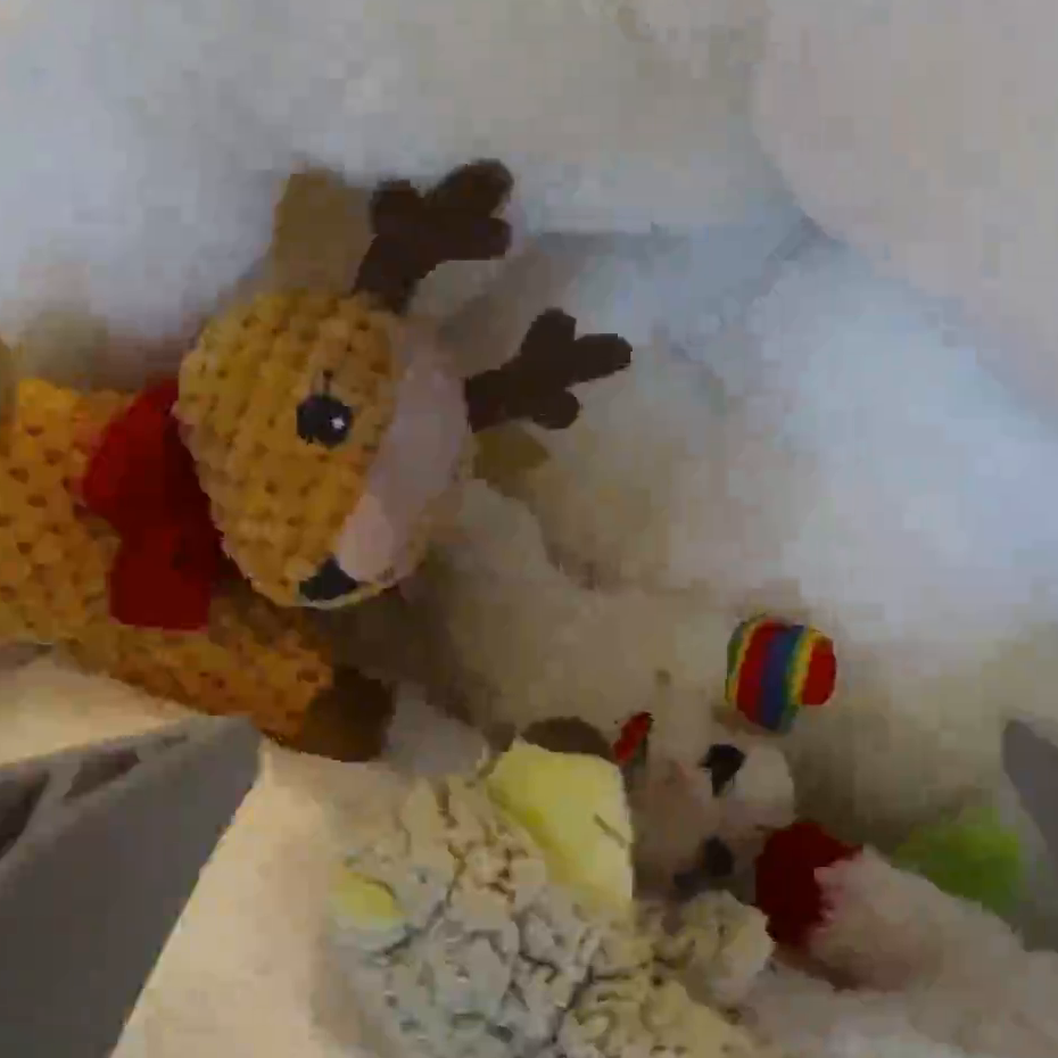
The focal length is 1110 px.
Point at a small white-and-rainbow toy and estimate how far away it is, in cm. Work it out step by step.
Position in the image: (771, 671)
Endpoints: (774, 734), (786, 620)
Apparent span = √((786 − 774)² + (734 − 620)²) = 115 px
True span ≈ 3.3 cm
Depth = focal length × true span / apparent span = 1110 × 3.3 / 115 = 31.9 cm
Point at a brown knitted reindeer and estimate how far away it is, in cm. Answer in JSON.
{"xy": [84, 543], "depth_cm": 22.3}
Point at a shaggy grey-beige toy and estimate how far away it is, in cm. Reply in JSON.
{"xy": [583, 1035], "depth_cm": 18.0}
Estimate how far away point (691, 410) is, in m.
0.339
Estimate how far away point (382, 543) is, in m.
0.238
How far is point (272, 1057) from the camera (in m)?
0.186
